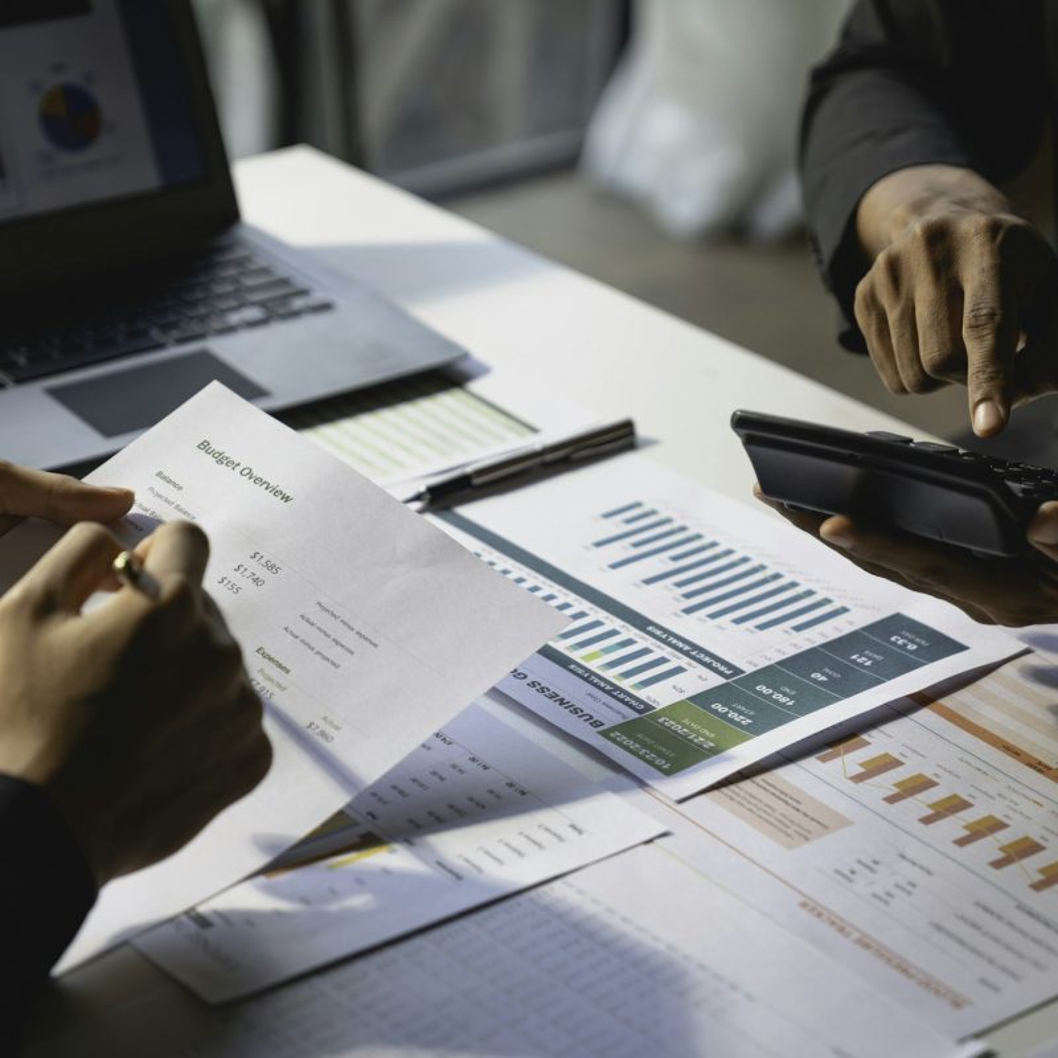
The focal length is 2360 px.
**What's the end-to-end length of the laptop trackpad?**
About 100 mm

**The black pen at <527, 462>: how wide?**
About 12 mm

